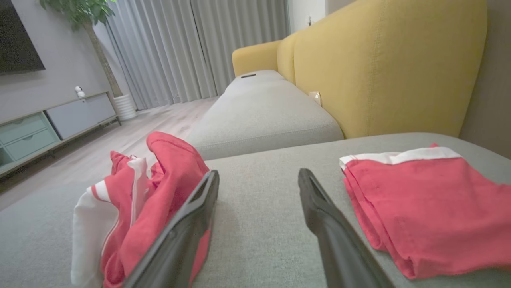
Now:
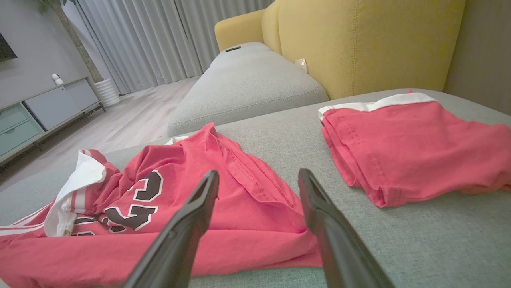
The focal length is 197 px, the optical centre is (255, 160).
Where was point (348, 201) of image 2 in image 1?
hidden
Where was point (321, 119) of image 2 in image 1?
[343, 168]
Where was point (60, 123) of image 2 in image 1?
[76, 133]
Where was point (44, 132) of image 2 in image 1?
[60, 140]
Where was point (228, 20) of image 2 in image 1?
[245, 49]
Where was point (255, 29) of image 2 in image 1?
[270, 58]
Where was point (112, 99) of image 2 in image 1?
[128, 113]
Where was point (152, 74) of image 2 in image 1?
[169, 93]
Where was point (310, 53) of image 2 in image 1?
[325, 87]
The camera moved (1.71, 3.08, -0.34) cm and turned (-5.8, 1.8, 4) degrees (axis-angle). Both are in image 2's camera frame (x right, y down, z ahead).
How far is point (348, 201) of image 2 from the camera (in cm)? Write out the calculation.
In image 1: hidden, so can't triangulate
Depth ≈ 19.1 cm
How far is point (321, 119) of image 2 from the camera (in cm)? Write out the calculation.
In image 1: (343, 168)
Lens distortion: small
Without the rotation = (343, 168) rotated by (5.8, -1.8, -4) degrees = (336, 142)
Disparity in y = 142 - 119 = 23 px
Pixels from centre = 142 - 160 = -18 px
Depth = (focal length · move down - pixels from centre · move ahead) / disparity = (197 · 3.08 - (-18) · (-0.34)) / 23 = (606.76 - 6.12) / 23 = 600.64 / 23 = 26.1 cm
